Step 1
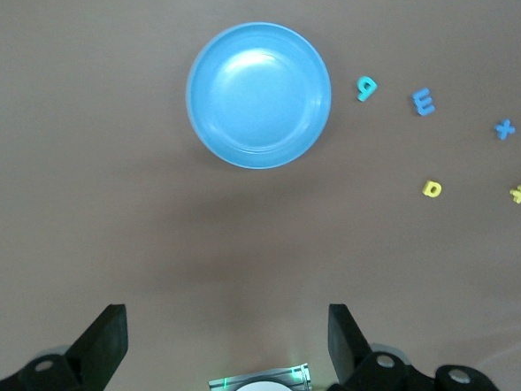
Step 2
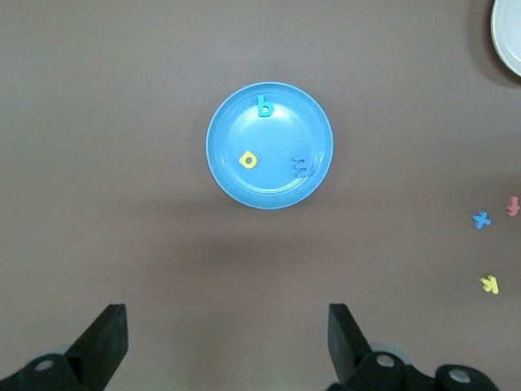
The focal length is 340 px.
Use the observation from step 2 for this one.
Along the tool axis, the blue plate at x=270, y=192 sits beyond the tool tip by 39.5 cm.
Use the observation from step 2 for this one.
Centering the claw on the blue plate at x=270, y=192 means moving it 4.2 cm right and 1.2 cm up.
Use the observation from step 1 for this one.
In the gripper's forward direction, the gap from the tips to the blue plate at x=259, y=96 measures 33.6 cm.
